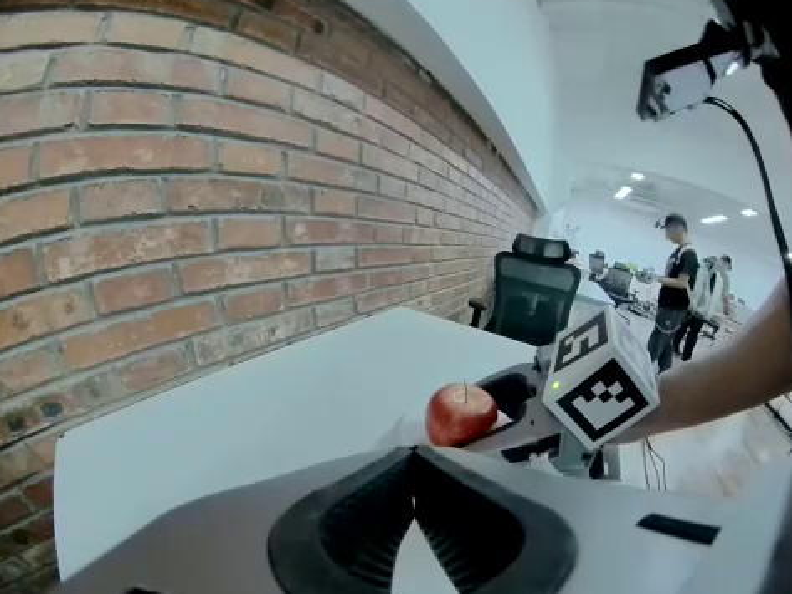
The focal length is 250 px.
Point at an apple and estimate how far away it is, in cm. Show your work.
Location: (461, 412)
Edges: (426, 415), (498, 415)
Size in pixels = 498 − 426 = 72 px
Actual size ≈ 7.3 cm
Depth = focal length × actual size / size in pixels = 250 × 7.3 / 72 = 25.3 cm
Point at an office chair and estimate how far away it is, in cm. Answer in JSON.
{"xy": [536, 291], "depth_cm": 138.7}
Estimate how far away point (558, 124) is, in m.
2.128
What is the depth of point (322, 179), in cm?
42.2
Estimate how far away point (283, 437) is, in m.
0.272
